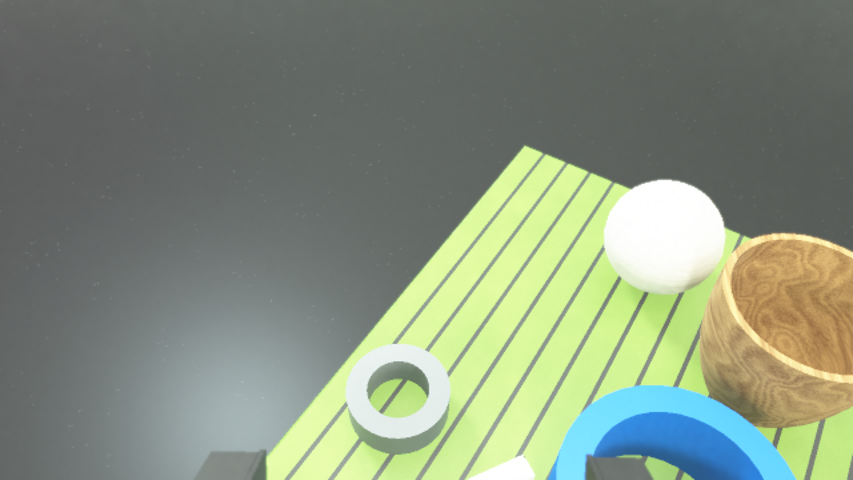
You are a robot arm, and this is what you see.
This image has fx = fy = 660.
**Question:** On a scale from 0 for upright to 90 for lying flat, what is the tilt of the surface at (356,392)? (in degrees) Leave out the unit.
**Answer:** 90

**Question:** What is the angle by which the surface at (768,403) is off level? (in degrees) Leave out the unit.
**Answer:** 81

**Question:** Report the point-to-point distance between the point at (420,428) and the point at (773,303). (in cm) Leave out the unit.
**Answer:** 20.4

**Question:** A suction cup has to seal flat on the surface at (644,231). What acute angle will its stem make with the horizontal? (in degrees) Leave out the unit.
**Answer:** 41

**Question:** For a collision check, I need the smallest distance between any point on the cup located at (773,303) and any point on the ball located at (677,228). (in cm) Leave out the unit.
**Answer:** 1.5

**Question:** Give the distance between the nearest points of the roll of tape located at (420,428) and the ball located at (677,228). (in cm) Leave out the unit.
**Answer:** 11.9

